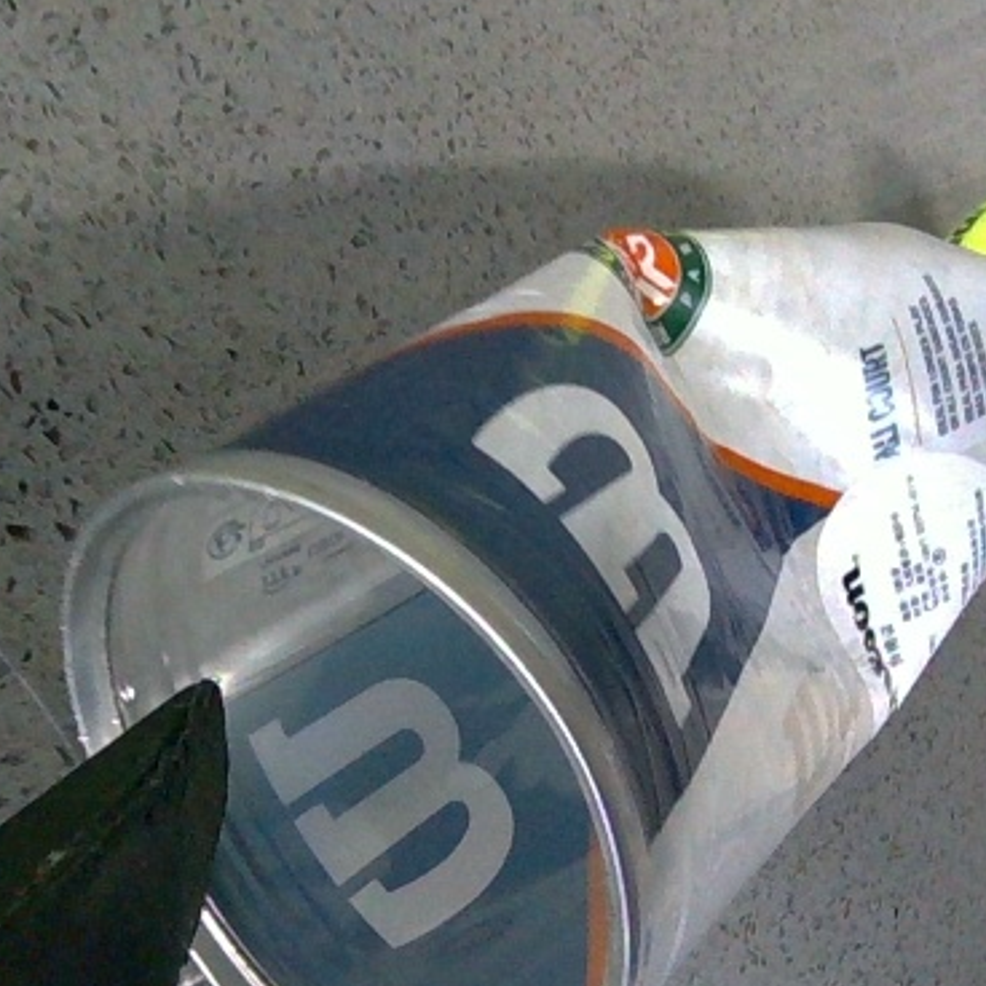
the can lateral offset: left by 1.0 cm
gripper line to the can, vertical (wrist cam): up by 1.2 cm
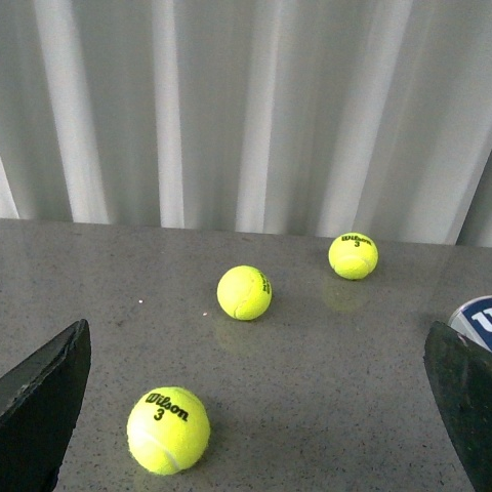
the can lateral offset: right by 24.0 cm
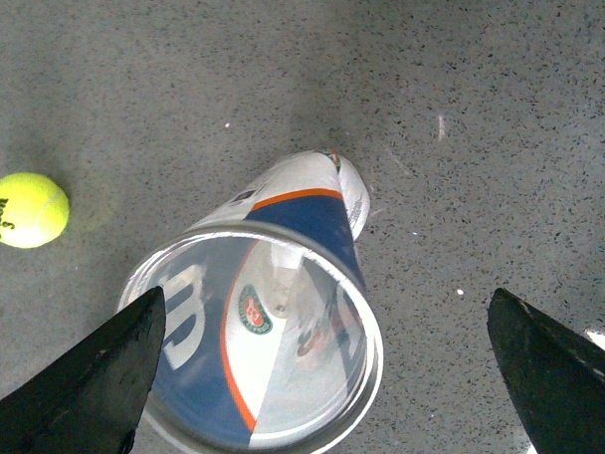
the yellow-green ball lateral offset: left by 23.8 cm
